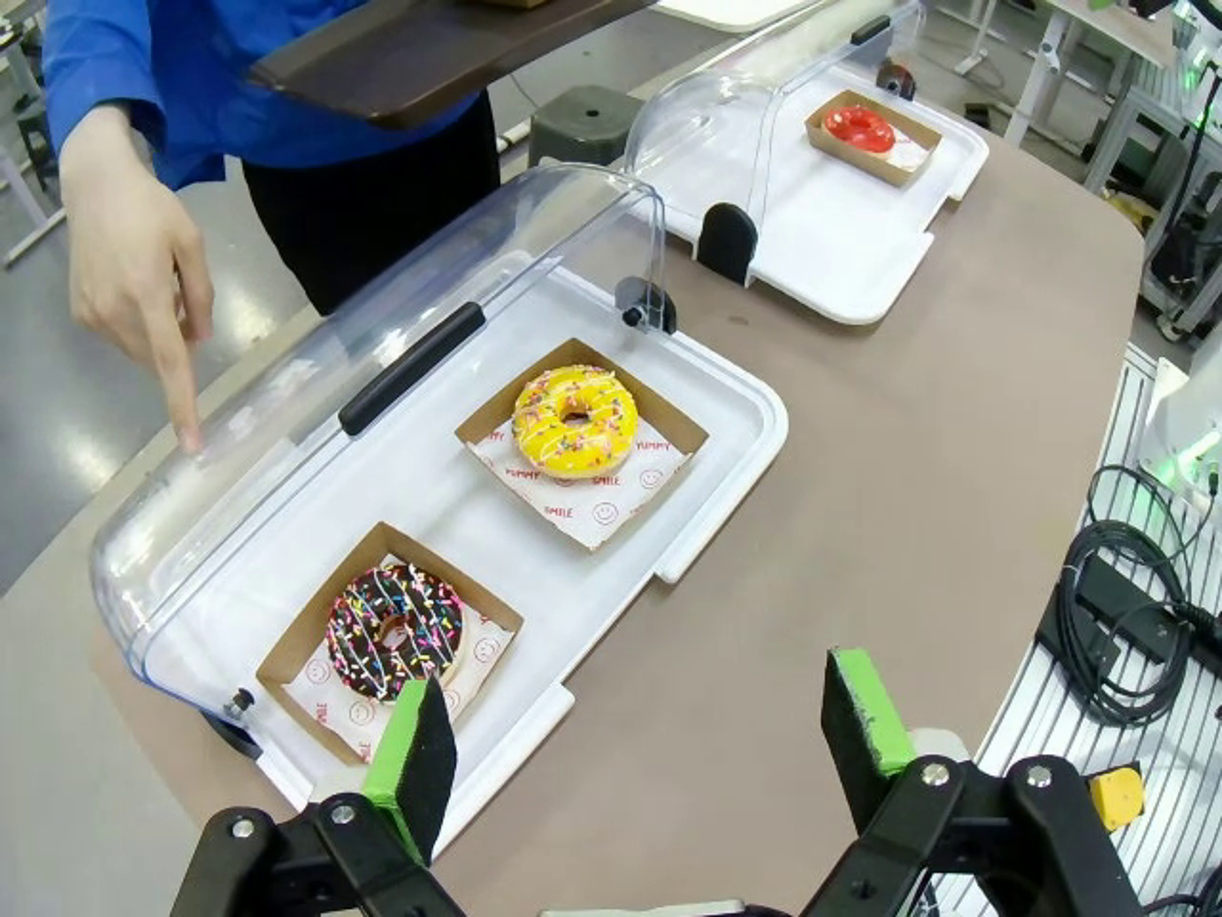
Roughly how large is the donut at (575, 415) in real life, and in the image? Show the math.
Actual size ≈ 9.0 cm
Opposite edges: (514, 422), (636, 422)
Size in pixels = 636 - 514 = 122 px
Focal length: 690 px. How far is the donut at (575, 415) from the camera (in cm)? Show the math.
Distance from the camera = focal length * actual size / size in pixels = 690 * 9.0 / 122 = 50.9 cm
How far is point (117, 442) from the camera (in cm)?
154.7
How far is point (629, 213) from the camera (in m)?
0.429
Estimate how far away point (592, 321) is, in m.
0.585
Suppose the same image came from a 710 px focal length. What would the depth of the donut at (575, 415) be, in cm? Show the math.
Distance from the camera = focal length * actual size / size in pixels = 710 * 9.0 / 122 = 52.4 cm
